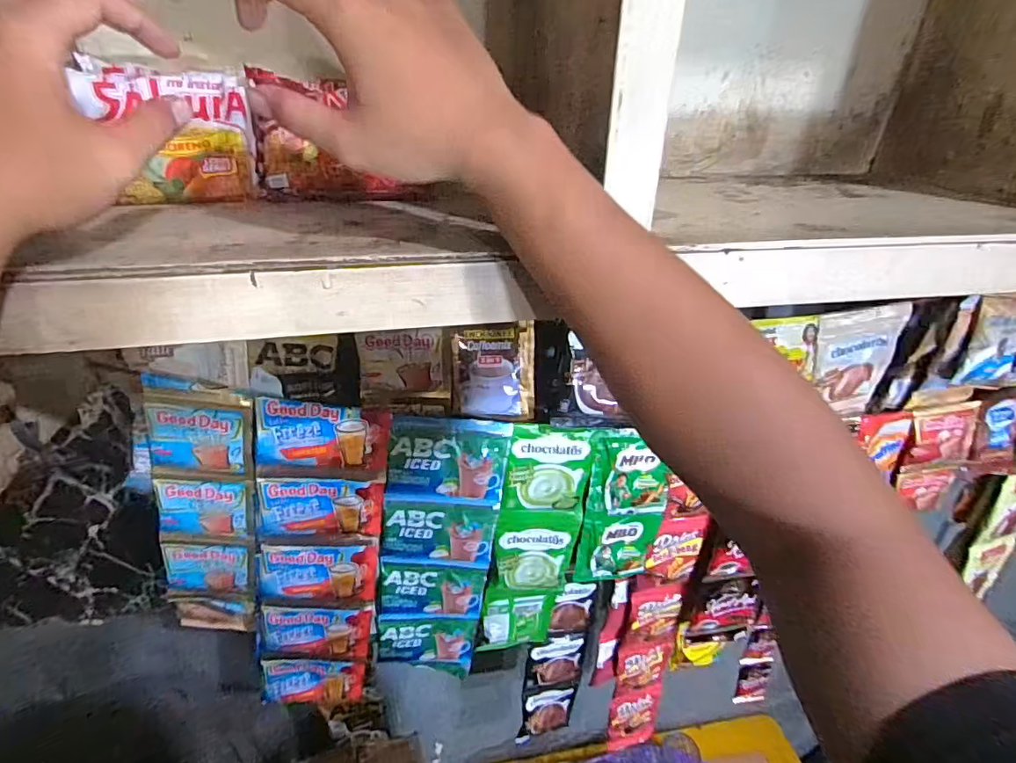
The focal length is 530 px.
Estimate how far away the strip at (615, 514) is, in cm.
57.6
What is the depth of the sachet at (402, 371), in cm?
48.9
